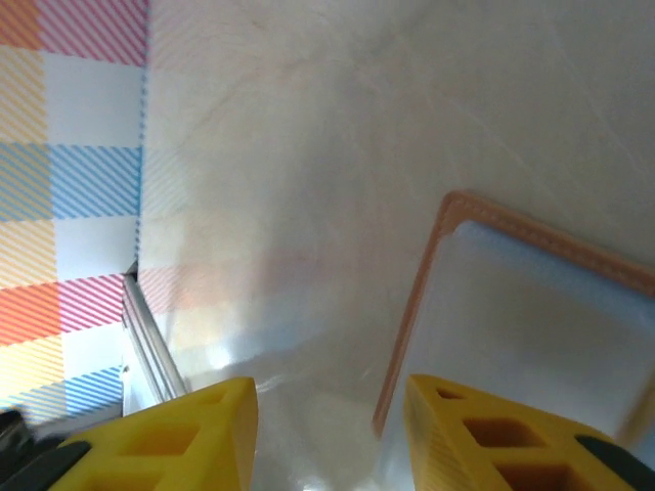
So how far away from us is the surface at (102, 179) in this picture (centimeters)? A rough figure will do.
44 centimeters
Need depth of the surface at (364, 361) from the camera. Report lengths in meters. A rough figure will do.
0.17 meters
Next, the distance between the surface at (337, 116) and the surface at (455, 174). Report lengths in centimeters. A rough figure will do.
6 centimeters
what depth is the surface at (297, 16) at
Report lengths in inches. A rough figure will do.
7 inches
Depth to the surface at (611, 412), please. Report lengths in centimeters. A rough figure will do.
10 centimeters
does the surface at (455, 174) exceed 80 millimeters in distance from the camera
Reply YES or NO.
YES
